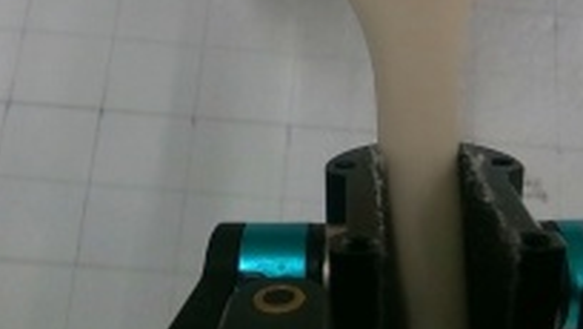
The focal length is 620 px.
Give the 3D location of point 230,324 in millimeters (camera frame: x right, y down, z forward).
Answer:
(-6, 16, 62)

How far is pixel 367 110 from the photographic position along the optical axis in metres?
0.16

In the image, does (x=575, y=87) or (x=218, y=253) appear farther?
(x=575, y=87)

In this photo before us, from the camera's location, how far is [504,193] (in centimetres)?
7.6

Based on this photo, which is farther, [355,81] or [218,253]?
[355,81]

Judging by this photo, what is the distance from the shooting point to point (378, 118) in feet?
0.31

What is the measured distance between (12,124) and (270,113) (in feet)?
0.21

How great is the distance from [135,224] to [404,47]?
0.09 m

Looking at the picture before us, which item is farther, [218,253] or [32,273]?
[32,273]

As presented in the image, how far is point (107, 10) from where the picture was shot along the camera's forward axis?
17.1 centimetres

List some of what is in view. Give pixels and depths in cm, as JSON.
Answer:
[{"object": "wooden spoon", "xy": [418, 50], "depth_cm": 9.6}]

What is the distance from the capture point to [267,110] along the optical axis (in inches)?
6.39

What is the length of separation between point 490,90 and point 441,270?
9.1 centimetres

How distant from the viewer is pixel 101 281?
15.3 cm

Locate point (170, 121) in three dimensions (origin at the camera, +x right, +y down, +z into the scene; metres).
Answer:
(-0.030, -0.011, 0.162)

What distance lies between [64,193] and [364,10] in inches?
3.71

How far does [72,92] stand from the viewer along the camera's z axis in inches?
6.52

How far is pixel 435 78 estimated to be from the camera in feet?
0.31
